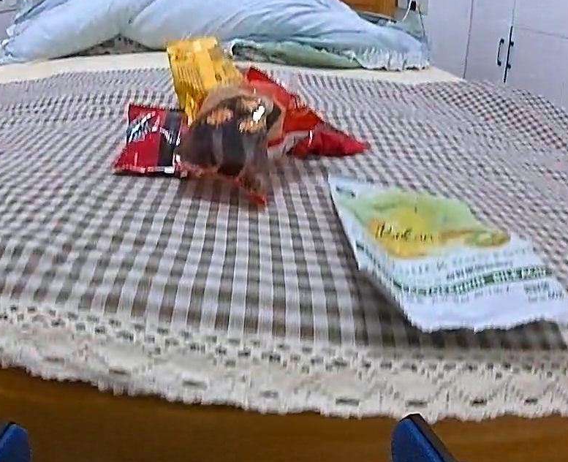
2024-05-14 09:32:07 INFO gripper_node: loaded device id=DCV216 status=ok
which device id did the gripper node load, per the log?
The gripper node loaded device id DCV216.
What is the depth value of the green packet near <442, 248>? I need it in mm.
about 264 mm
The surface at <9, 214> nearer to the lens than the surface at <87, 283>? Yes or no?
no
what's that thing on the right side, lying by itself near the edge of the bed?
white and green packet
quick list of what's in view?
snack packets, checkered bedspread with lace trim, bedding, white cabinet, gripper tips
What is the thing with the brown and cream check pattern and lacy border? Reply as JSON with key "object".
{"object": "bedspread"}
